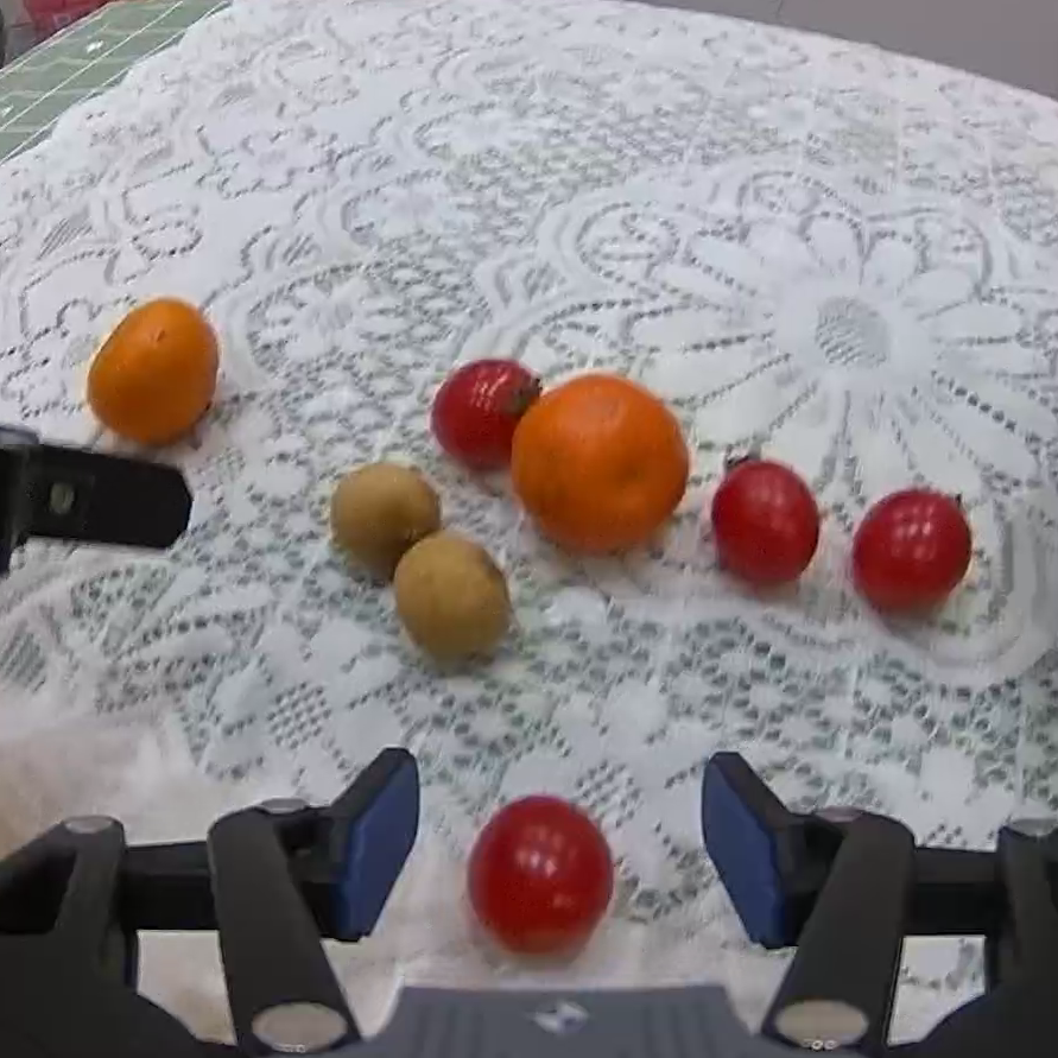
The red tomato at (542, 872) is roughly 28 mm across.
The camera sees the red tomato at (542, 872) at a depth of 160 mm.
